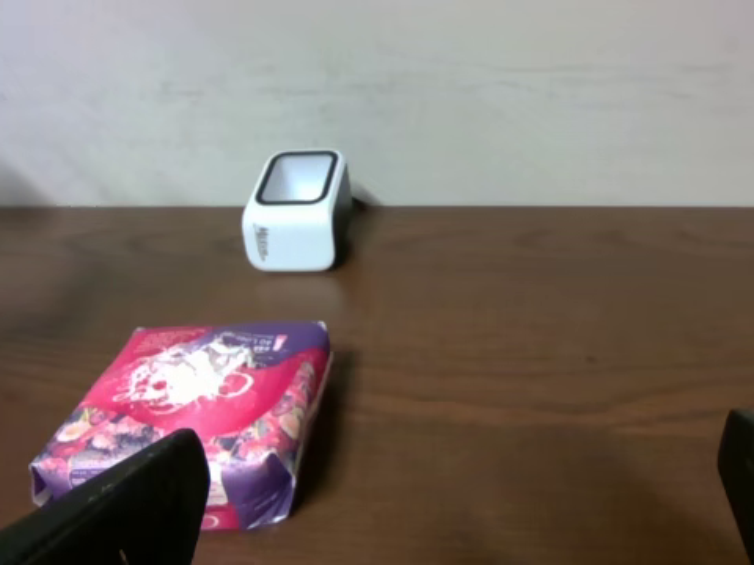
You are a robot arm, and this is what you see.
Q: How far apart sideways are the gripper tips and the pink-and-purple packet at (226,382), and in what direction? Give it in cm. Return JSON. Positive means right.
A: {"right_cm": -12.5}
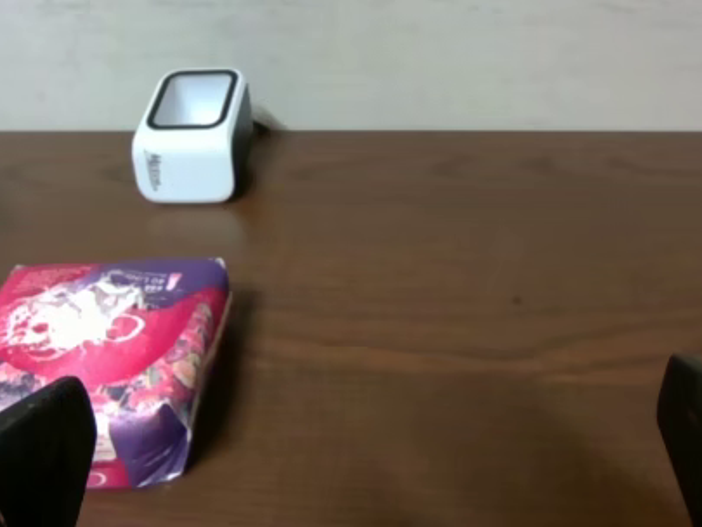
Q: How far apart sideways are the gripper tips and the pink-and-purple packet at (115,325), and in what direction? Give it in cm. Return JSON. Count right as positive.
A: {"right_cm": -12.5}
